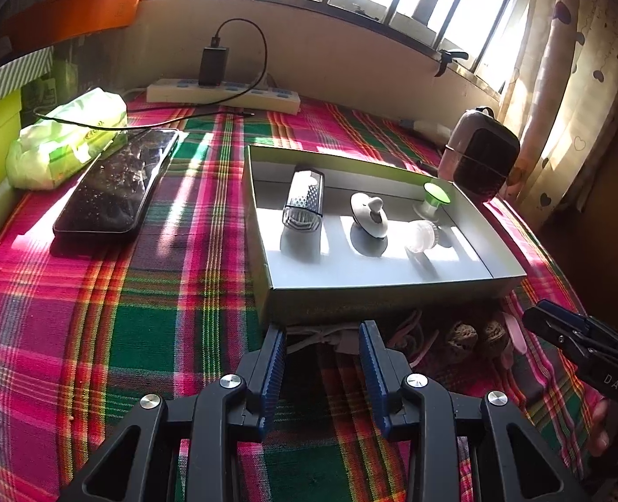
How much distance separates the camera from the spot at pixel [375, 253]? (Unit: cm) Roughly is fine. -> 21 centimetres
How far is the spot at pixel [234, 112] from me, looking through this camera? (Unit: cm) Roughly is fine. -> 34 centimetres
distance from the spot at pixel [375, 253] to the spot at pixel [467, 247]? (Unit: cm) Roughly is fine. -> 13 centimetres
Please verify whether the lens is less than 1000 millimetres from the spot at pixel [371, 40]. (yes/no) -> yes
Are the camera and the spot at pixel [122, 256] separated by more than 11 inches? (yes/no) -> no
